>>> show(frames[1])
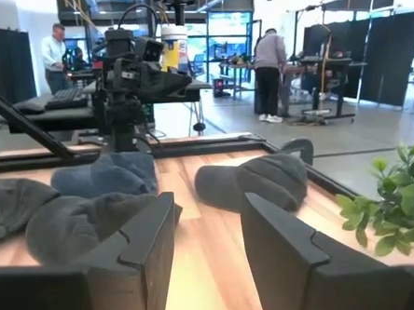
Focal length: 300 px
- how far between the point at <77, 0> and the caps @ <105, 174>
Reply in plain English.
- Around 493cm, point to point.
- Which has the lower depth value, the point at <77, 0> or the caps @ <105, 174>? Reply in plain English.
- The caps @ <105, 174> is closest.
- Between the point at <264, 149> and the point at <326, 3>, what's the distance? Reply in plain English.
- They're about 495cm apart.
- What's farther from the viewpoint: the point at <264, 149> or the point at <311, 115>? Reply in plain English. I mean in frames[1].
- That's the point at <311, 115>.
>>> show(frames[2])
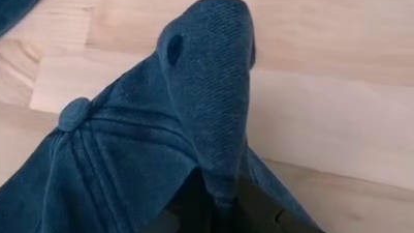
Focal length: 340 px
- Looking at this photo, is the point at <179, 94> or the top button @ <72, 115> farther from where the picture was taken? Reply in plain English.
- The top button @ <72, 115>.
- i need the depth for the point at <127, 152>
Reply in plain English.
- Looks like 13cm.
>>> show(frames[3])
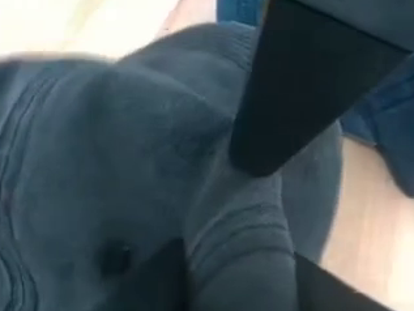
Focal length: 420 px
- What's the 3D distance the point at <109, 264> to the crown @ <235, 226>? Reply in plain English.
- Straight line: 6cm.
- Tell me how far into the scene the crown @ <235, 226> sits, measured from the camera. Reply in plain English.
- Looks like 10cm.
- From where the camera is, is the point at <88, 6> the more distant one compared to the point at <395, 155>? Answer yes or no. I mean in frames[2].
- Yes.
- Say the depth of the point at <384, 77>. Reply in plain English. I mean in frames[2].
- About 16cm from the camera.
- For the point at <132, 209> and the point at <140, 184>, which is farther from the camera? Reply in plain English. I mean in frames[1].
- The point at <140, 184> is the more distant one.
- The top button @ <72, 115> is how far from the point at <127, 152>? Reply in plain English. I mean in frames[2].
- 3cm
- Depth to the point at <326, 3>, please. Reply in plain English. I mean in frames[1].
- Roughly 484cm from the viewpoint.
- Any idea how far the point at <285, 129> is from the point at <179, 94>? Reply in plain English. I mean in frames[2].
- approx 8cm
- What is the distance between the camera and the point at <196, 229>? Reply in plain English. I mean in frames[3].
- Maybe 10cm.
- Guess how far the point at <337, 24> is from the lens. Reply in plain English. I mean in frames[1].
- Somewhere near 474cm.
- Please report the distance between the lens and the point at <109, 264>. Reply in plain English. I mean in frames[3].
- Roughly 13cm.
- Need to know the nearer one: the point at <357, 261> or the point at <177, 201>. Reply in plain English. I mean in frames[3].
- The point at <177, 201>, it seems.
